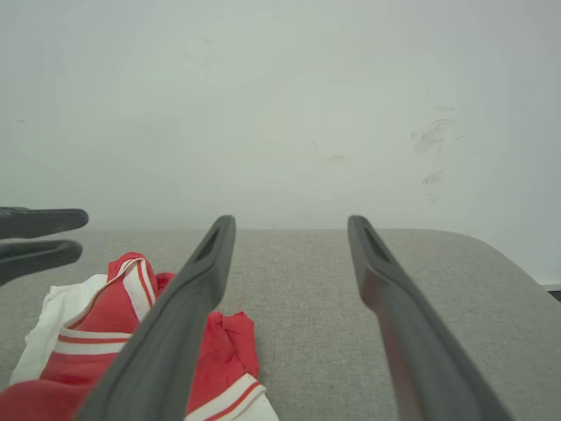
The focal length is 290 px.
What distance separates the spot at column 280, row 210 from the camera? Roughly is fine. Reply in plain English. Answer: Estimated at 25 inches.
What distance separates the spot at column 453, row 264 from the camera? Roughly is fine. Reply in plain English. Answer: Estimated at 14 inches.
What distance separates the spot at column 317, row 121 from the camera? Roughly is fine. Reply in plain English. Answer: Estimated at 22 inches.
